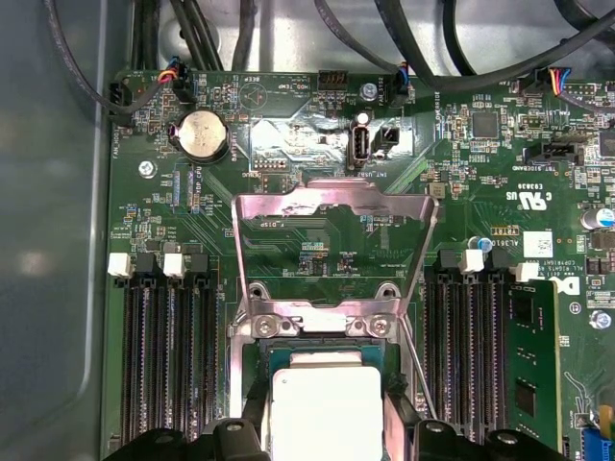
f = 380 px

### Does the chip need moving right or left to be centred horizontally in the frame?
Left.

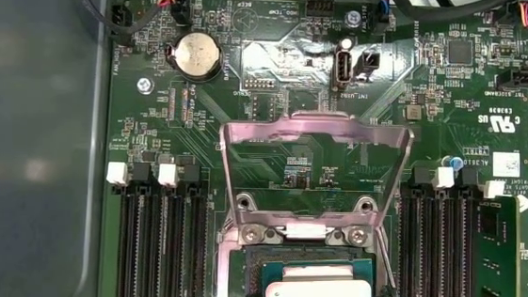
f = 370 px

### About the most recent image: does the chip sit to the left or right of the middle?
Right.

